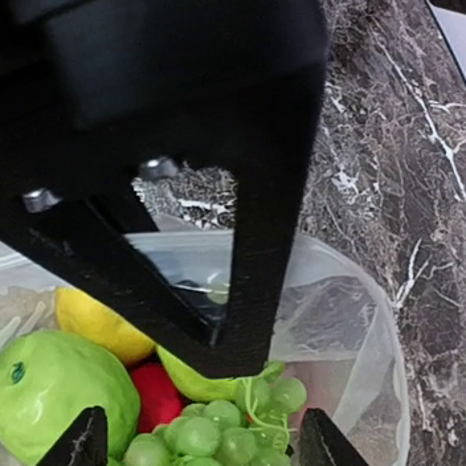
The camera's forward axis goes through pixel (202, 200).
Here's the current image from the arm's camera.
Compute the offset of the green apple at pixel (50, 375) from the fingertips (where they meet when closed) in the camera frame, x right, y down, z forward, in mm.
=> (-69, 27, 94)
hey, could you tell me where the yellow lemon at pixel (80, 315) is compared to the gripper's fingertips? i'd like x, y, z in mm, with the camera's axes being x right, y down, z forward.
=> (-66, 10, 139)
